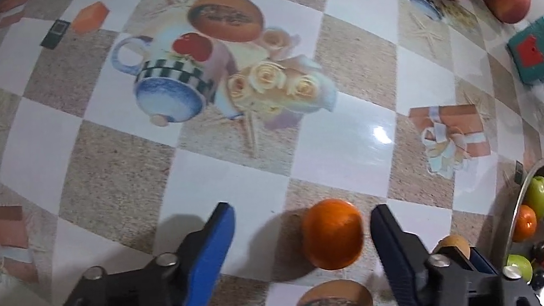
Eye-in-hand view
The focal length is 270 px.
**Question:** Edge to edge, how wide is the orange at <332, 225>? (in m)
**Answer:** roughly 0.029 meters

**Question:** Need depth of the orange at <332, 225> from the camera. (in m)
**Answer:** roughly 0.118 meters

